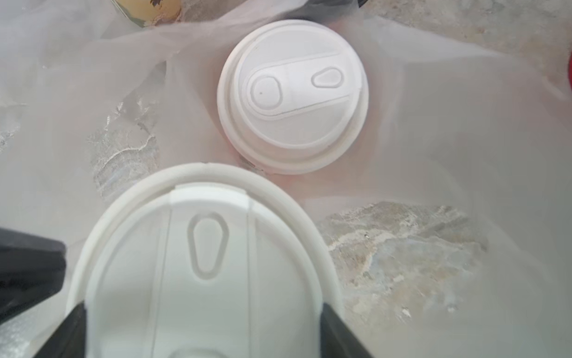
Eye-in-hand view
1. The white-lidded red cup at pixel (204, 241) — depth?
9.0 cm from the camera.
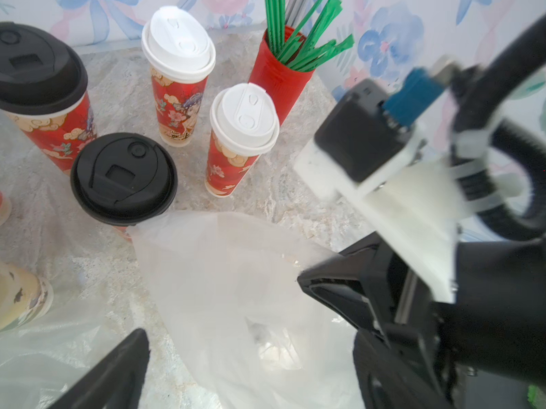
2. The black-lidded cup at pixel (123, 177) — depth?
19.2 cm from the camera.
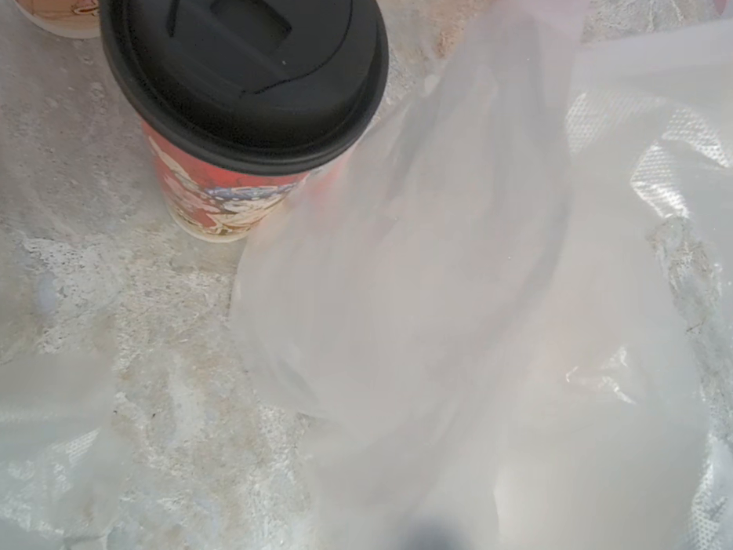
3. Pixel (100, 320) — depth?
29.9 cm from the camera.
